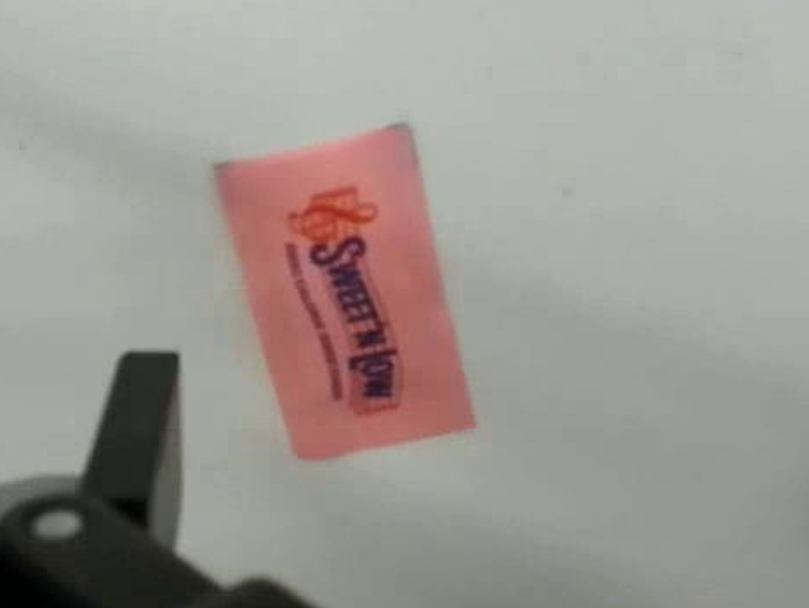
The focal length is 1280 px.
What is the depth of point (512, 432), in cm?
25.1
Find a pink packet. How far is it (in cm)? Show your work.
Pixel: (327, 216)
Edge pixels: (312, 148), (377, 447)
Apparent span = sqrt((377 - 312)**2 + (447 - 148)**2) = 306 px
Real span ~ 6.2 cm
Distance from the camera = focal length * real span / apparent span = 1280 * 6.2 / 306 = 25.9 cm
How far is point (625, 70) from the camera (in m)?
0.23
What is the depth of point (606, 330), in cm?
24.2
